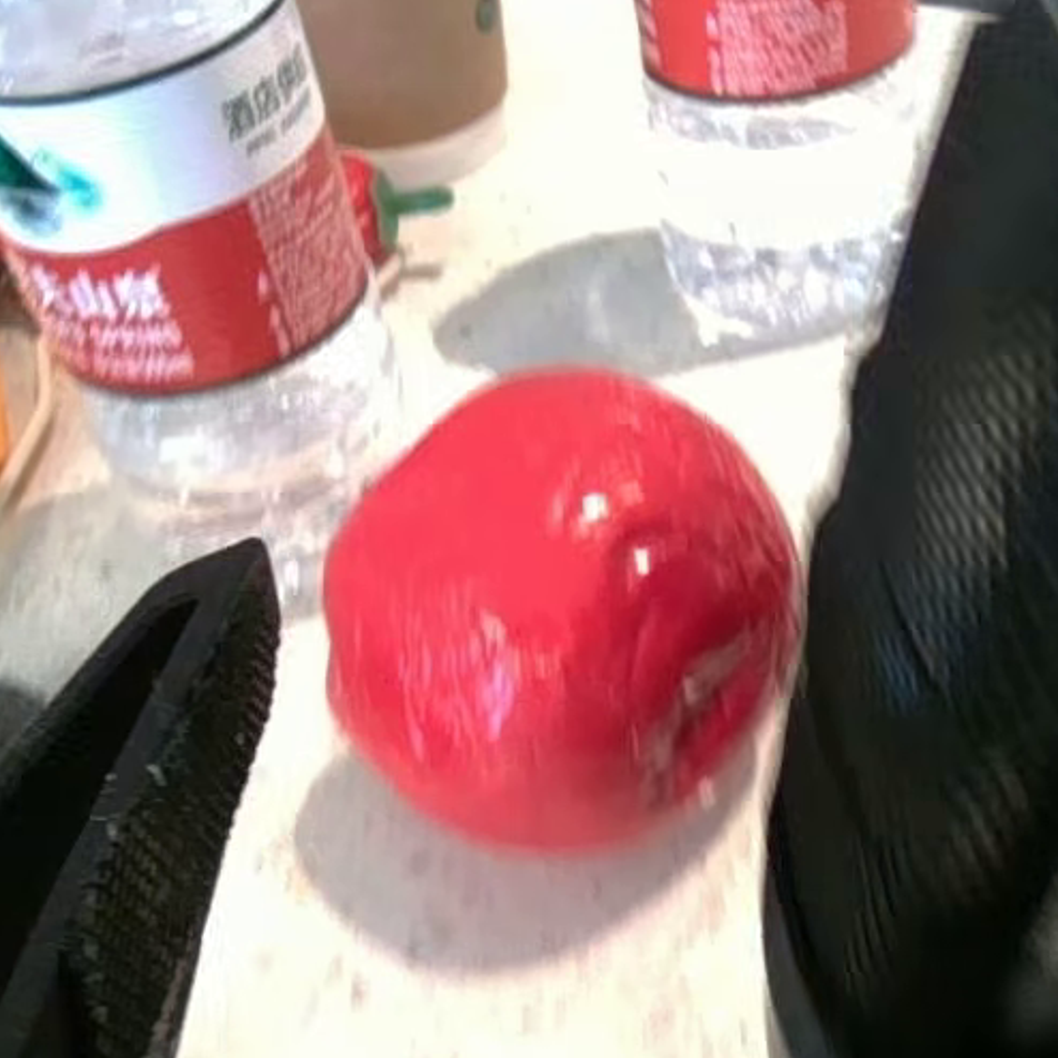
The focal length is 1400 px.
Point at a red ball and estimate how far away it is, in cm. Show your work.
Pixel: (566, 564)
Opposite edges: (390, 782), (731, 442)
Apparent span = sqrt((731 - 390)^2 + (782 - 442)^2) = 482 px
Actual span ≈ 7.7 cm
Distance from the camera = focal length * actual span / apparent span = 1400 * 7.7 / 482 = 22.4 cm
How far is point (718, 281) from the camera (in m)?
0.342
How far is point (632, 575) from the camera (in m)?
0.210
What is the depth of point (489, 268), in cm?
38.3
